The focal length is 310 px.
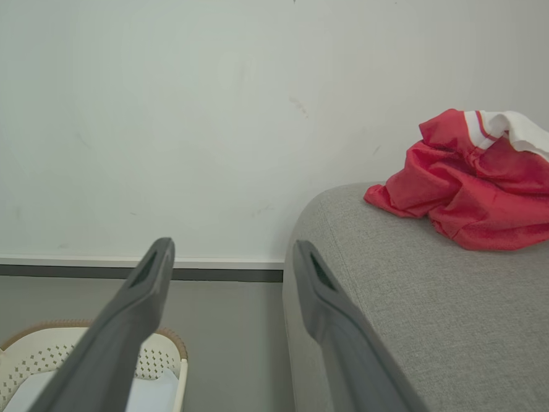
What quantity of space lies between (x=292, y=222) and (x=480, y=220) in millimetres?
431

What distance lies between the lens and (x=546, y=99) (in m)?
0.606

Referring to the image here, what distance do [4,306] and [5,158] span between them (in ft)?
1.187

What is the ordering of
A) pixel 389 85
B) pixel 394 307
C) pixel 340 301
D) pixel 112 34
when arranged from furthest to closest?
1. pixel 389 85
2. pixel 112 34
3. pixel 394 307
4. pixel 340 301

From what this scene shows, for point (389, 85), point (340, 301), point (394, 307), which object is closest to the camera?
point (340, 301)

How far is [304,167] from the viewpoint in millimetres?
640

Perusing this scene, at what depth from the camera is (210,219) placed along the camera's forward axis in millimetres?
686

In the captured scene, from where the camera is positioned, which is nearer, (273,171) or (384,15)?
(384,15)

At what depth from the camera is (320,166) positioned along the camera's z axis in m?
0.641

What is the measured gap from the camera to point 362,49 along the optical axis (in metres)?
0.544

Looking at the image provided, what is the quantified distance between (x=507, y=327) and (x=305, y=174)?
451mm

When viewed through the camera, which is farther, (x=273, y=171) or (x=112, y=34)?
(x=273, y=171)

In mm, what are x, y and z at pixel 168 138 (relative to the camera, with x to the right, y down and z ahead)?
(-212, -135, 588)

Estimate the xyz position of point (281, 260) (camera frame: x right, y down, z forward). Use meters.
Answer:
(0.015, 0.138, 0.755)

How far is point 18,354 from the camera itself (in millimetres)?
404

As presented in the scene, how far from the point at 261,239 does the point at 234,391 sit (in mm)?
331

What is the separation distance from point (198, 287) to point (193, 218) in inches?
7.61

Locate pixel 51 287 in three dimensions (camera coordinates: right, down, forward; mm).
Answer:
(-580, 209, 695)

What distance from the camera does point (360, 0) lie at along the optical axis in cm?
51.0

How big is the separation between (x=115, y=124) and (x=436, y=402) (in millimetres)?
630

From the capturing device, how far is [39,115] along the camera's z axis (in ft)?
1.782

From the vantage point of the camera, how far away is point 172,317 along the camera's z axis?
0.653 meters
